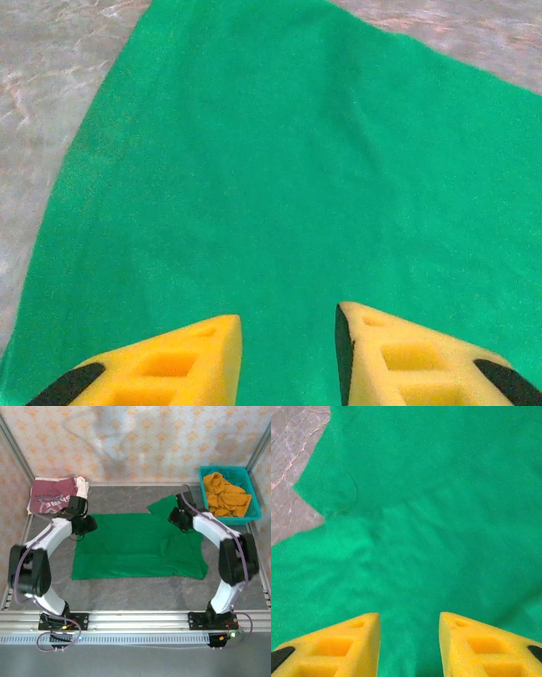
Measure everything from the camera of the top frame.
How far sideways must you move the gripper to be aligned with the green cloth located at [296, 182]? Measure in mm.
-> 5 mm to the right
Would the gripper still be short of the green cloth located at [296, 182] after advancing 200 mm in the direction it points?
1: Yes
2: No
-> 2
